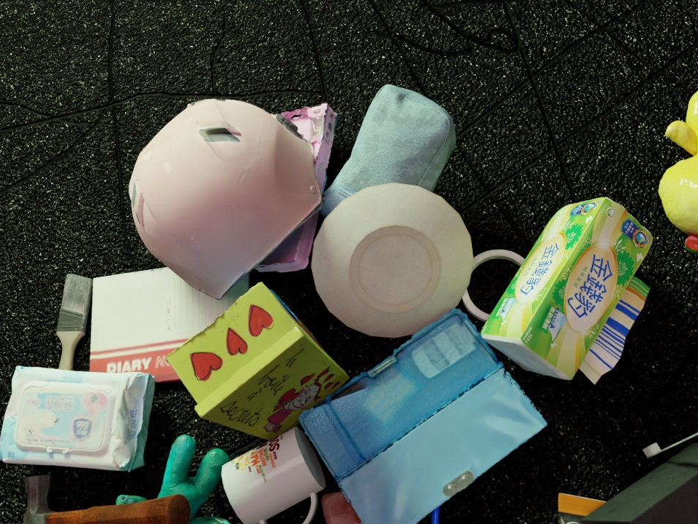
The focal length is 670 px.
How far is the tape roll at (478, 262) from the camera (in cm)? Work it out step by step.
Opposite edges: (510, 250), (471, 314)
Actual size ~ 9.1 cm
Apparent size = sqrt((510 - 471)**2 + (314 - 250)**2) = 75 px
Depth = focal length * actual size / apparent size = 670 * 9.1 / 75 = 81.3 cm
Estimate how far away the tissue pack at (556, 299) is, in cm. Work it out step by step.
Opposite edges: (620, 205), (519, 366)
Actual size ~ 21.4 cm
Apparent size = sqrt((620 - 519)**2 + (366 - 205)**2) = 190 px
Depth = focal length * actual size / apparent size = 670 * 21.4 / 190 = 75.5 cm
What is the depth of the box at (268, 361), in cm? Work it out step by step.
Opposite edges: (199, 417), (306, 327)
Actual size ~ 14.7 cm
Apparent size = sqrt((306 - 199)**2 + (417 - 327)**2) = 140 px
Depth = focal length * actual size / apparent size = 670 * 14.7 / 140 = 70.3 cm
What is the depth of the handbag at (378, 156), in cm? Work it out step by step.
Opposite edges: (393, 85), (325, 216)
Actual size ~ 18.0 cm
Apparent size = sqrt((393 - 325)**2 + (216 - 85)**2) = 148 px
Depth = focal length * actual size / apparent size = 670 * 18.0 / 148 = 81.5 cm
